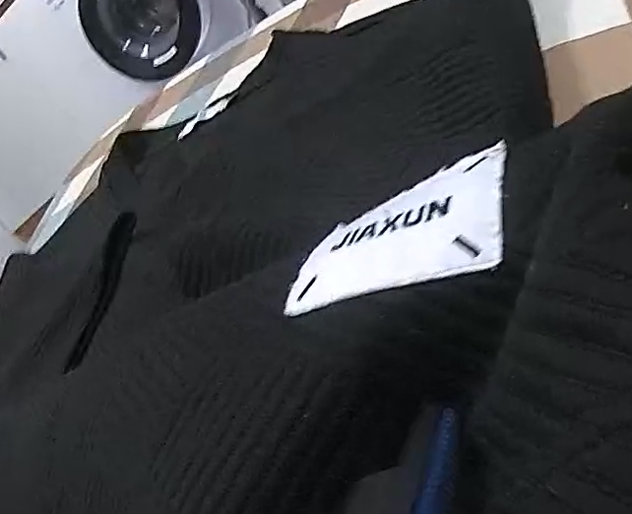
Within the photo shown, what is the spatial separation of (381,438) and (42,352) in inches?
12.38

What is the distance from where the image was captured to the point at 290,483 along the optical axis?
5.44 inches

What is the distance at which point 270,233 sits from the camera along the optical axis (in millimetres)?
261

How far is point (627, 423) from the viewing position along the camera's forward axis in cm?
8.1

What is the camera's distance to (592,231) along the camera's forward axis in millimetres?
107

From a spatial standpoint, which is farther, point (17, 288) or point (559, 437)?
point (17, 288)

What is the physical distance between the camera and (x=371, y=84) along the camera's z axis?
297 mm

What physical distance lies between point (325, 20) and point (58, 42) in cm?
231.0

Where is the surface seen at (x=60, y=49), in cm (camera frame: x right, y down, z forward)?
(-118.3, -86.4, 237.2)

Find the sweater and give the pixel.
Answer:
(308, 389)

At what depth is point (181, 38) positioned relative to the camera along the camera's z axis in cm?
209.8

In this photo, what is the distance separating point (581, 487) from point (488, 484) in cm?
1.8

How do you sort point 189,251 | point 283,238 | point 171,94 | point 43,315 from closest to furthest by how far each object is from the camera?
point 283,238 → point 189,251 → point 43,315 → point 171,94

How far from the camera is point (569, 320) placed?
0.10 metres

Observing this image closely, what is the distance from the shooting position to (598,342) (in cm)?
9.3

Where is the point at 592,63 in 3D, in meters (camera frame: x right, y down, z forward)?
(0.113, -0.085, 0.229)

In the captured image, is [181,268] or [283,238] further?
[181,268]

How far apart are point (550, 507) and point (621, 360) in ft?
0.09
